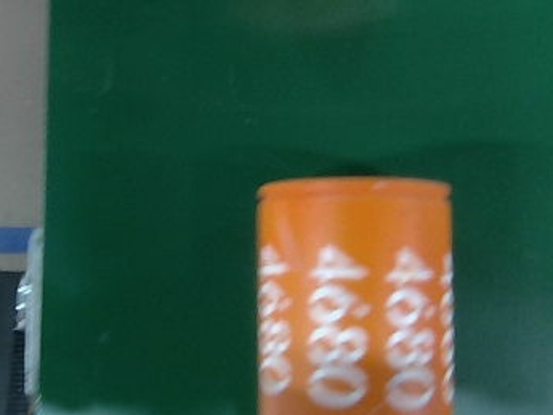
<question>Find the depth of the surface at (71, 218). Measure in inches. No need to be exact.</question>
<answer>8 in.</answer>
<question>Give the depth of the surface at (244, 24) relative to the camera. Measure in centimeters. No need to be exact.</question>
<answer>20 cm.</answer>
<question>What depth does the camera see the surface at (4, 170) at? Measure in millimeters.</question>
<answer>272 mm.</answer>
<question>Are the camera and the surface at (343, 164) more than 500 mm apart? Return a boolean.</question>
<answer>False</answer>
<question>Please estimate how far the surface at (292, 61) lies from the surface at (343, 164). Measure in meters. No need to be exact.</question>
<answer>0.03 m.</answer>
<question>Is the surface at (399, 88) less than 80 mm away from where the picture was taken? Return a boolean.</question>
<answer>False</answer>
